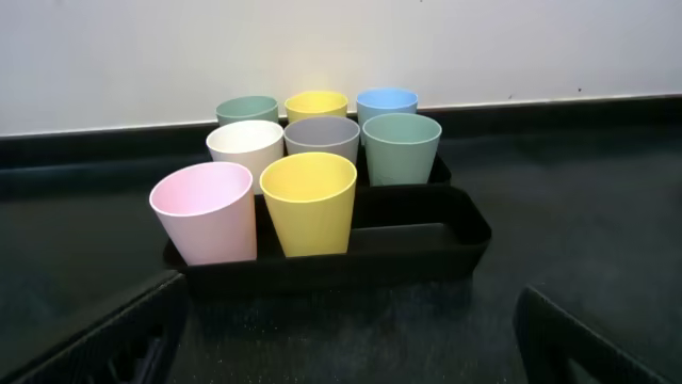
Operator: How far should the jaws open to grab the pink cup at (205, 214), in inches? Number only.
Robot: 2.6
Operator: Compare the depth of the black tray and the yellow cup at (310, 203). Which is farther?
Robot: black tray
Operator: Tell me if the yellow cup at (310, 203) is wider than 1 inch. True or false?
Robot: true
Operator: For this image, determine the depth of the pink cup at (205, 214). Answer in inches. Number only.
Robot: 9.1
